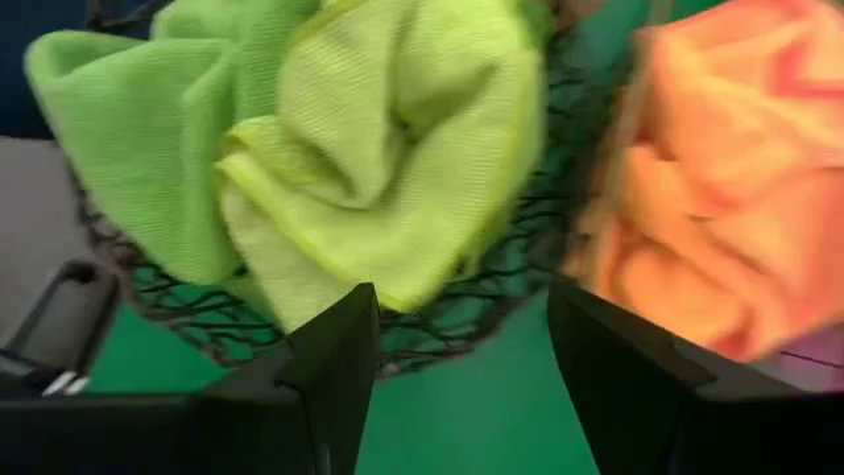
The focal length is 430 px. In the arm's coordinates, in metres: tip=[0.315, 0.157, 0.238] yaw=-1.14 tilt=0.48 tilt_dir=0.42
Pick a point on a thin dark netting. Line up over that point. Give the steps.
Thin dark netting: pixel (435, 323)
Going straight down, the gripper lands at: (435, 296)
Offset right in the picture ≈ 0.000 m
Offset up in the picture ≈ -0.017 m
Picture right, in the arm's axes = (cos(yaw), sin(yaw)) = (cos(-1.14), sin(-1.14)) = (0.418, -0.909)
Picture up, in the arm's axes = (-sin(yaw), cos(yaw)) = (0.909, 0.418)
Move = offset right · picture right + offset up · picture up = 0.000 · (0.418, -0.909) + (-0.017) · (0.909, 0.418) = (-0.015, -0.007) m
Goal = tip + move = (0.315, 0.157) + (-0.015, -0.007) = (0.300, 0.150) m
Distance to move = √((-0.015)² + (-0.007)²) = 0.017 m
Lined up already (within 0.02 m)? 0.017 < 0.02, so yes
